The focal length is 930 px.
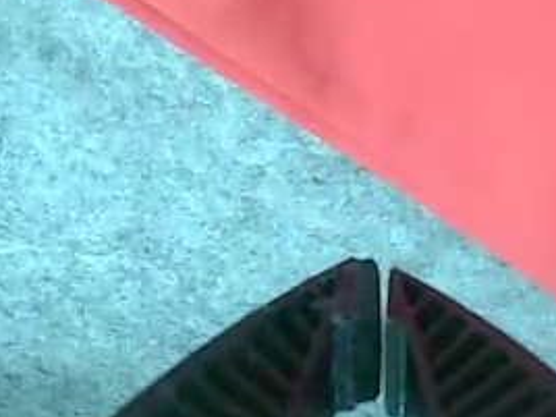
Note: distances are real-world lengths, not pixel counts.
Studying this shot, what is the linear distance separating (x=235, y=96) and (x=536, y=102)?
60 millimetres

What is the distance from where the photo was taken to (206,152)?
203 millimetres

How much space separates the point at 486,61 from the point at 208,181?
6.8 centimetres

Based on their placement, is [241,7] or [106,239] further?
[106,239]

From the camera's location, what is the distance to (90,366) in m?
0.256

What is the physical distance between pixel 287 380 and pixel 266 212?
10.3cm

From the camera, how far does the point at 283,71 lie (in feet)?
0.608

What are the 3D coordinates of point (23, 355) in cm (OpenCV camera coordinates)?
(-6.3, 3.7, 25.8)

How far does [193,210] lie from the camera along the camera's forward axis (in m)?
0.214

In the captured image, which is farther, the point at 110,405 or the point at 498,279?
the point at 110,405

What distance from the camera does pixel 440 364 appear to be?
0.110 meters

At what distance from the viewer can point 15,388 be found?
26.9cm

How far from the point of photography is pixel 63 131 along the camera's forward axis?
20.7 centimetres

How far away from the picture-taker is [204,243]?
0.220m

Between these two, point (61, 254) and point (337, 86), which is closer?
point (337, 86)

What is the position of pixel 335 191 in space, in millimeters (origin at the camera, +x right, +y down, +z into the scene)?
(12, -3, 202)

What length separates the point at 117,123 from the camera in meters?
0.203

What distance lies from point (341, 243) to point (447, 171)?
3.2cm

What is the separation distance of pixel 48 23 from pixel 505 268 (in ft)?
0.353

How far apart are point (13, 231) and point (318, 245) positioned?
7.0cm

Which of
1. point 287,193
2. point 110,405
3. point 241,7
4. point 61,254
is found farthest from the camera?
point 110,405

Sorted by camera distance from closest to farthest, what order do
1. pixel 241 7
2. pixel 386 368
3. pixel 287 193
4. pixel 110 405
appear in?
pixel 386 368 < pixel 241 7 < pixel 287 193 < pixel 110 405

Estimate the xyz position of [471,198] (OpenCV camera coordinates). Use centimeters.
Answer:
(4.1, -0.2, 19.4)
